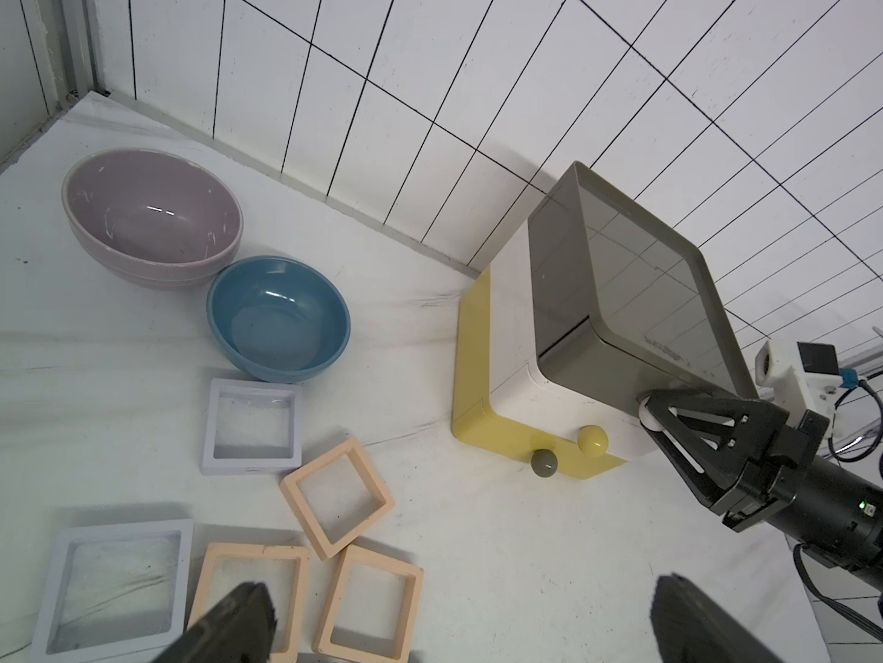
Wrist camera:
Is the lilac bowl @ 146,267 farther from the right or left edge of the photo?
right
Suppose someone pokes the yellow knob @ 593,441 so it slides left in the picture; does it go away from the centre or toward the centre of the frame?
toward the centre
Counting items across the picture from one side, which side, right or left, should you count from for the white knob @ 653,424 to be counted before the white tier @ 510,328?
right
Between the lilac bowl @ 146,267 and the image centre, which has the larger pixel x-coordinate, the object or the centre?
the centre
